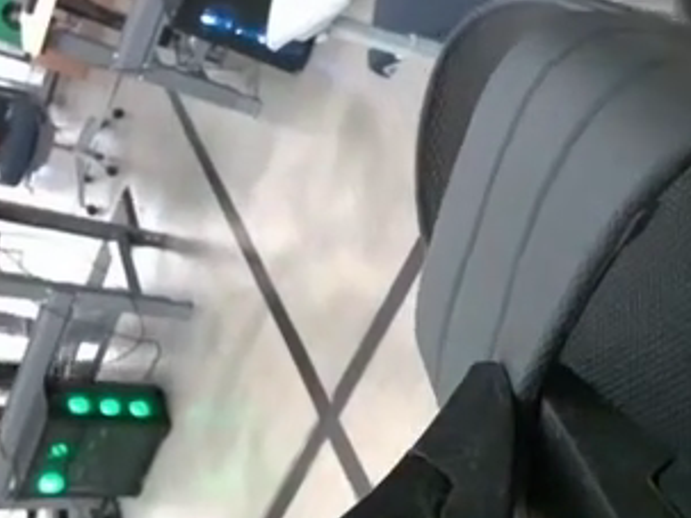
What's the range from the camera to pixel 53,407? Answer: ~293.5 centimeters
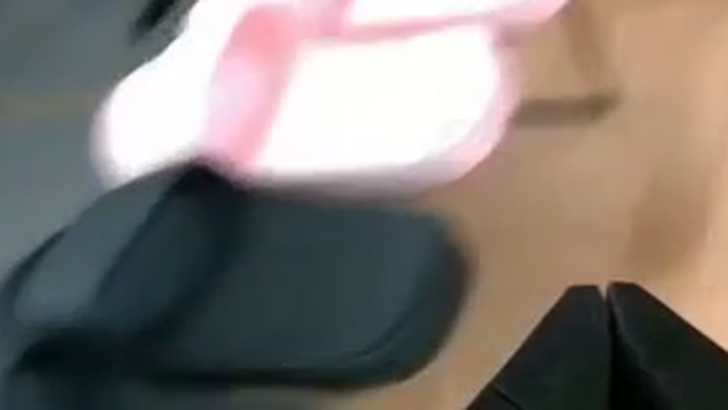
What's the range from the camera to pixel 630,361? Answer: ~8.1 centimeters
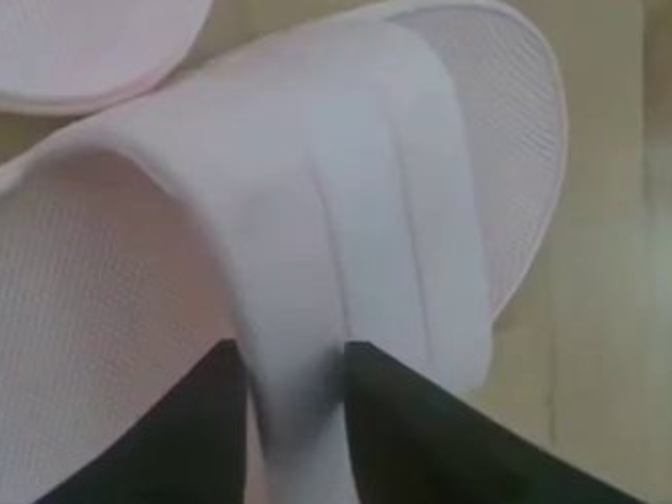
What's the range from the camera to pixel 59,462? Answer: ~13.8 centimeters
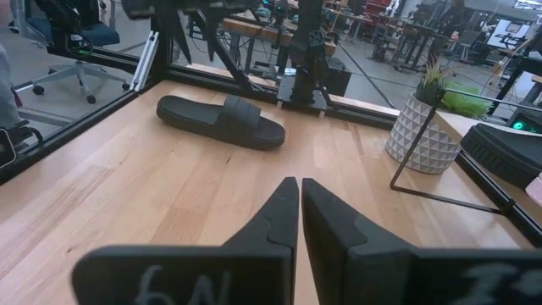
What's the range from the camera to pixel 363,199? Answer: ~42.5 centimeters
